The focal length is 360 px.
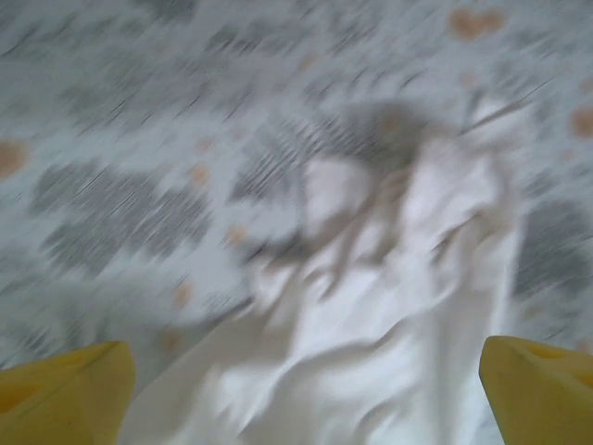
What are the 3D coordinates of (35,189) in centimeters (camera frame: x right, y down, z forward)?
(-19.8, -2.5, 26.8)

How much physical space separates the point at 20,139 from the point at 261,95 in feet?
0.633

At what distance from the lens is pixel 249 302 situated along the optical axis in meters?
0.291

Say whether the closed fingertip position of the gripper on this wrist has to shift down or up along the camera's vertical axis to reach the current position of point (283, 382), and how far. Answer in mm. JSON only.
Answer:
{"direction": "down", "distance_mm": 92}

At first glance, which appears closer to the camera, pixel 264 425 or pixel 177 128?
pixel 264 425

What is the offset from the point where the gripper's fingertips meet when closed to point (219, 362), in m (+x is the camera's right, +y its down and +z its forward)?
(-0.063, 0.071, 0.177)

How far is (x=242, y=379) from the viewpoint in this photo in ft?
0.906

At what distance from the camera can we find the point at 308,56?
344 millimetres

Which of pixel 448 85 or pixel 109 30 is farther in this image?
pixel 448 85

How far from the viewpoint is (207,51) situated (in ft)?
1.050

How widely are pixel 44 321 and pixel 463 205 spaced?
0.358 meters

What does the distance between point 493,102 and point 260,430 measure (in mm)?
392

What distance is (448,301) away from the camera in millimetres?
332

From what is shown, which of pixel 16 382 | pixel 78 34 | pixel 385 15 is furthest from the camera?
pixel 385 15

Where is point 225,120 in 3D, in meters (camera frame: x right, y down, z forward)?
(-0.064, -0.089, 0.313)

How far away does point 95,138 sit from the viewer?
0.285 meters

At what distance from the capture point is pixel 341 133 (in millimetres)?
337

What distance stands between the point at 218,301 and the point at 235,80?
0.635 ft

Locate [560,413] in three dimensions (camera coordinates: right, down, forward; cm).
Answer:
(4.8, 3.5, 6.6)

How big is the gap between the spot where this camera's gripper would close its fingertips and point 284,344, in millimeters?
208

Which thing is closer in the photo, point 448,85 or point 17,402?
point 17,402

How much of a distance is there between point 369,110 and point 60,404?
0.335 m

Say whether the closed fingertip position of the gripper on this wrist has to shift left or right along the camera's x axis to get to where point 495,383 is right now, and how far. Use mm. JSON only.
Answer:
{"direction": "right", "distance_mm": 46}

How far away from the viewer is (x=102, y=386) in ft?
0.265

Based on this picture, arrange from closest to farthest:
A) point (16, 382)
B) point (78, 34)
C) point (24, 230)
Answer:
point (16, 382)
point (24, 230)
point (78, 34)

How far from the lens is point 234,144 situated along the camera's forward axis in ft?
1.021

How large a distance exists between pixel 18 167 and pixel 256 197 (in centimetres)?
17.9
